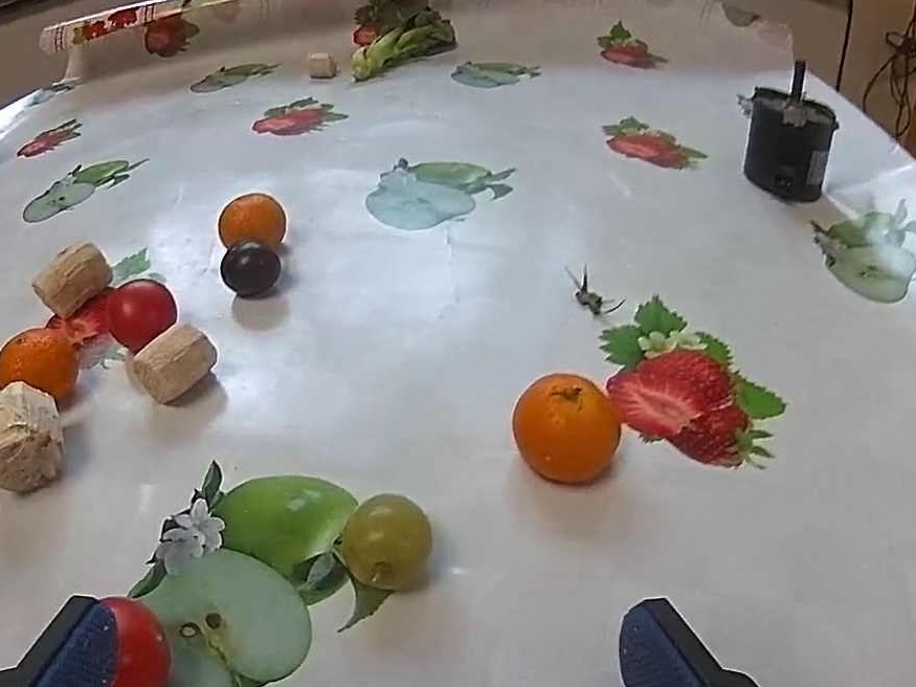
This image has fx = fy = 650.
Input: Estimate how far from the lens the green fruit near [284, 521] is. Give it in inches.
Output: Close to 8.0 in.
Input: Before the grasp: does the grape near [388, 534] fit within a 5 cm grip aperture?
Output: Yes
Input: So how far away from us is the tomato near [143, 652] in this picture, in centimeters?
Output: Somewhere near 15.1 cm.
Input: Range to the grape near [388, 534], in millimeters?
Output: Its depth is about 173 mm.
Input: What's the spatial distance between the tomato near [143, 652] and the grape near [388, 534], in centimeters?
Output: roughly 7.3 cm
